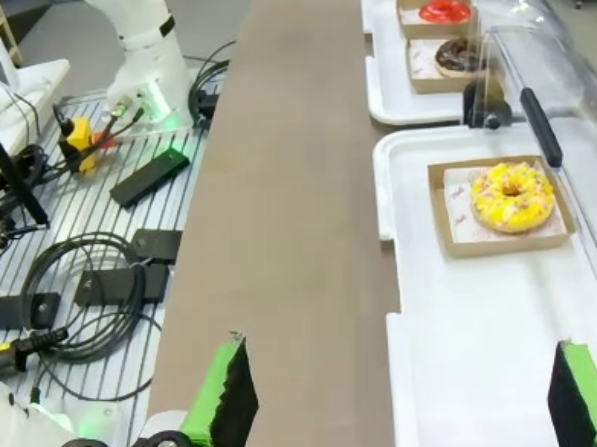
After a quarter turn to the right, which edge would the cardboard tray at (553, 234) be closer to, the bottom or top?
Answer:
bottom
If this photo were printed on thin paper, held up to a light and viewed from the back, on which side would the yellow donut be: right or left?
Answer:
left
